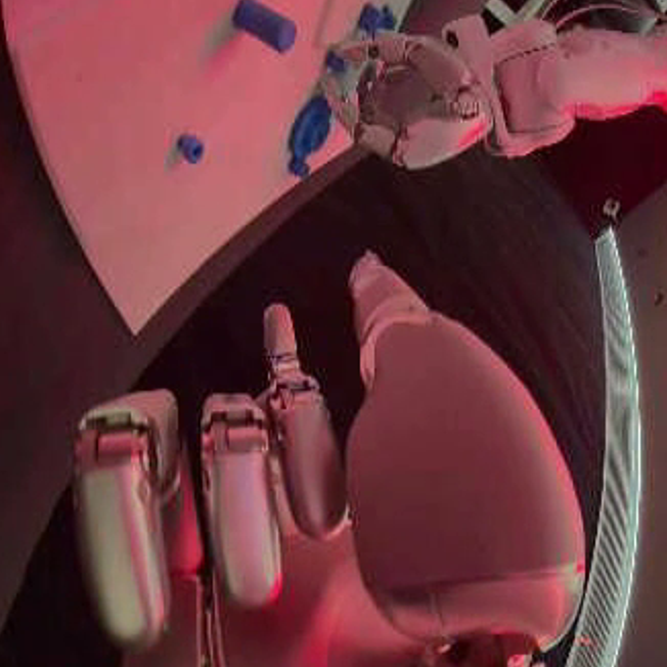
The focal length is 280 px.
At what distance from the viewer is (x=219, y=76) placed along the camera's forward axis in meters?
0.148

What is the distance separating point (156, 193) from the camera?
165 mm

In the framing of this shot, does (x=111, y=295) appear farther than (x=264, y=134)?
No

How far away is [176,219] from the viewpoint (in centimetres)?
19.9

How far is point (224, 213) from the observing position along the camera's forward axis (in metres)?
0.254

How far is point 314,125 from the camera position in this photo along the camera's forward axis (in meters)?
0.268

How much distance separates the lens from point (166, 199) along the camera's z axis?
0.177 meters

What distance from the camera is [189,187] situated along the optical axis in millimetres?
191

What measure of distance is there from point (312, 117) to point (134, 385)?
0.308 meters

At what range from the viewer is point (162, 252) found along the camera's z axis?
0.205m

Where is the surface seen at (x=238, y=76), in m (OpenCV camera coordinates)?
(-0.070, -0.148, 0.161)

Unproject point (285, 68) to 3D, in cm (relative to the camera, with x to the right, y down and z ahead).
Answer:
(-4.3, -17.9, 19.2)

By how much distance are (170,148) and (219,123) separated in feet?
0.141

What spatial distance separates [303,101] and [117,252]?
0.204 meters

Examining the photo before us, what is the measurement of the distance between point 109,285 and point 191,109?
0.375ft

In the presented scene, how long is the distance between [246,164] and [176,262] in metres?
0.097

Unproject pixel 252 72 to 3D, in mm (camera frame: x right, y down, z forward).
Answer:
(-62, -157, 169)

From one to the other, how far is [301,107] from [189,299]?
20.8cm

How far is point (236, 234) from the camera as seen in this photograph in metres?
0.305
